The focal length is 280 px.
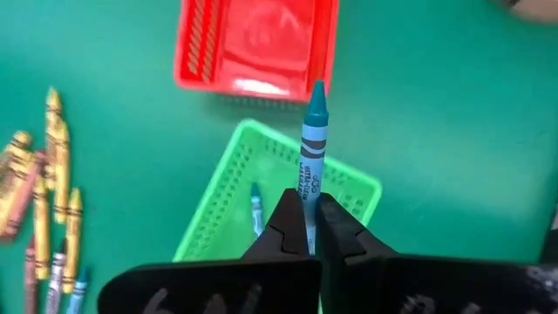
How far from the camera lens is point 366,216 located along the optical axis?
200 mm

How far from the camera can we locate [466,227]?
9.75 inches

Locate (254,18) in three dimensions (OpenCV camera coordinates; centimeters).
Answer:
(-2.4, -13.0, 26.3)

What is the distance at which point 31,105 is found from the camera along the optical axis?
0.269m

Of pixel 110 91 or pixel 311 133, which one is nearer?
pixel 311 133

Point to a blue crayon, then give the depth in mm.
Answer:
(313, 139), 88 mm

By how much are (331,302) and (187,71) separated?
193mm

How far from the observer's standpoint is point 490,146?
248 mm

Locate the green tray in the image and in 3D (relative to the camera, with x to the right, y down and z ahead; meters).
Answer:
[228,205], at (-0.045, 0.041, 0.251)

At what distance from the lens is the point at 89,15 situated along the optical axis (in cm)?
27.6

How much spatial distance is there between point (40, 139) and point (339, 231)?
0.311m

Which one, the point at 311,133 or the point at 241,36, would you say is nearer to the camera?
the point at 311,133

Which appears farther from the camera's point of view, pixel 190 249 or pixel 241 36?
pixel 241 36

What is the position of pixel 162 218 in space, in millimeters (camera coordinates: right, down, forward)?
(-106, 54, 255)

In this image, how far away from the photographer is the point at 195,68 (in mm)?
227

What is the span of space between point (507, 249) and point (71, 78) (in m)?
0.430

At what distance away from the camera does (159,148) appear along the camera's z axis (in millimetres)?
261

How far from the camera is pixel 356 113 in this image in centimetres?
25.7

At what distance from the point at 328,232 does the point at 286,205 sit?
0.019m
